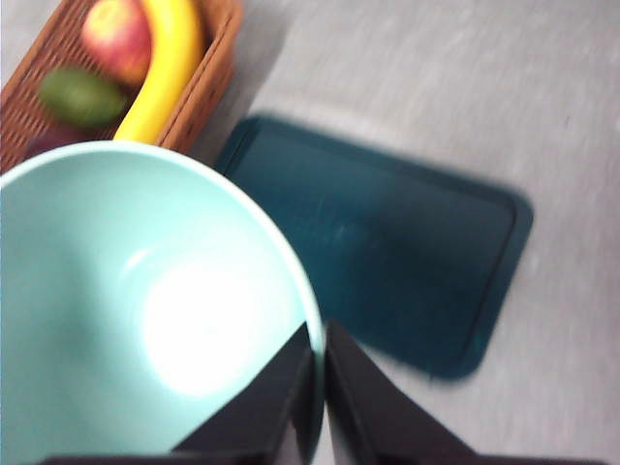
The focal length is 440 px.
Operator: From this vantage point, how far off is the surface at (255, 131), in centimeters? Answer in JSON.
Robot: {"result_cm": 41.0}
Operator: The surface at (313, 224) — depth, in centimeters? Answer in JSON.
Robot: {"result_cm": 37.0}
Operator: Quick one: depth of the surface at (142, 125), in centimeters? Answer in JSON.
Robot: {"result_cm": 37.6}
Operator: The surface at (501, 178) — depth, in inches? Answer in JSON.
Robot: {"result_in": 13.9}
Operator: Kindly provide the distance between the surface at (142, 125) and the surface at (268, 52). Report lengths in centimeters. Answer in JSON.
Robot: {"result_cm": 14.6}
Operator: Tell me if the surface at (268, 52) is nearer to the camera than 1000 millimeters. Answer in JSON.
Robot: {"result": true}
